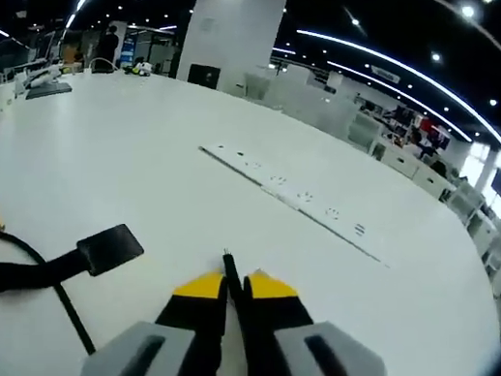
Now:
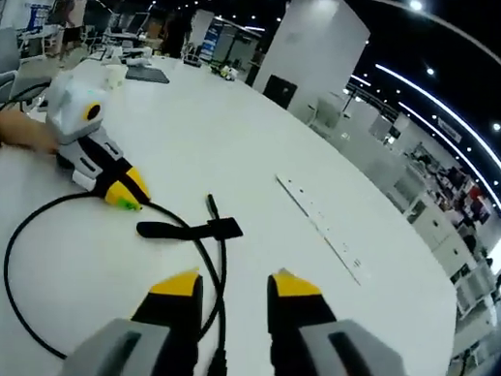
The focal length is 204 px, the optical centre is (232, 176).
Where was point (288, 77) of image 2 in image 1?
[209, 62]
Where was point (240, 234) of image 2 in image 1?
[136, 254]
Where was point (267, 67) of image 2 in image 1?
[186, 58]
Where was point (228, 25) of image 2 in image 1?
[143, 31]
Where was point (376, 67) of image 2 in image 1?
[298, 33]
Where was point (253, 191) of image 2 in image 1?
[163, 173]
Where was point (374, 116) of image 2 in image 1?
[307, 76]
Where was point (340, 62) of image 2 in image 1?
[261, 33]
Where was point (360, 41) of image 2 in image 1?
[277, 10]
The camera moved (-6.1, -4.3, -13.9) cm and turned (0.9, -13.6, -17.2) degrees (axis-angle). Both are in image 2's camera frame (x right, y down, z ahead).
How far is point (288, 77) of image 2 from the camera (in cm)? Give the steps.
Same point in image 1: (209, 62)
Lens distortion: too large to triangulate
Depth ~ 282.3 cm
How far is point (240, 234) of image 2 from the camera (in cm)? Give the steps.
Same point in image 1: (136, 254)
Lens distortion: too large to triangulate
Depth ~ 28.2 cm
